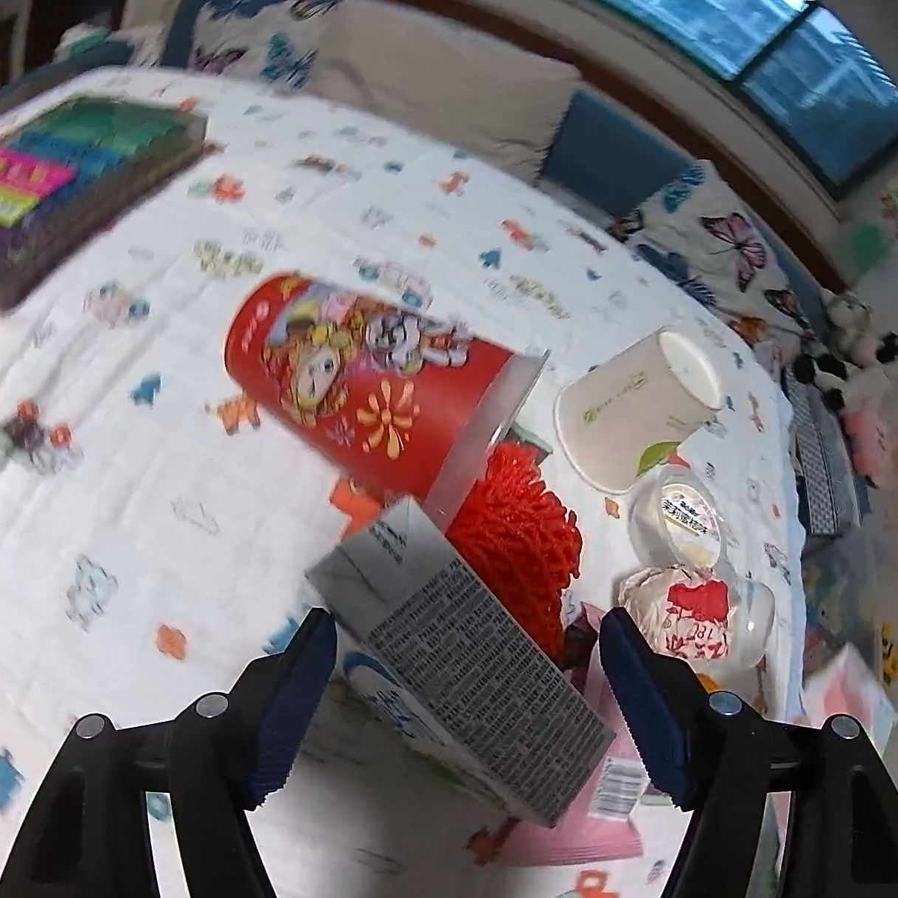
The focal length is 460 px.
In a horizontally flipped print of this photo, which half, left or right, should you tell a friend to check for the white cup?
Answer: left
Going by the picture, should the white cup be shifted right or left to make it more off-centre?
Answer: right
